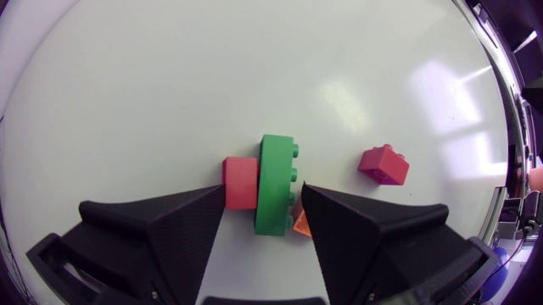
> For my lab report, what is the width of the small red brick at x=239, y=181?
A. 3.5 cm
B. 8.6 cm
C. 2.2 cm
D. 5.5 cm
C.
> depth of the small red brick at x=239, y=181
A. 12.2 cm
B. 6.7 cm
A.
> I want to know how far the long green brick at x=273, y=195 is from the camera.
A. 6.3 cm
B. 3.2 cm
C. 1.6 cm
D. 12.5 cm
D.
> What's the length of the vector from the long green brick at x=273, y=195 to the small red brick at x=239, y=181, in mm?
25 mm
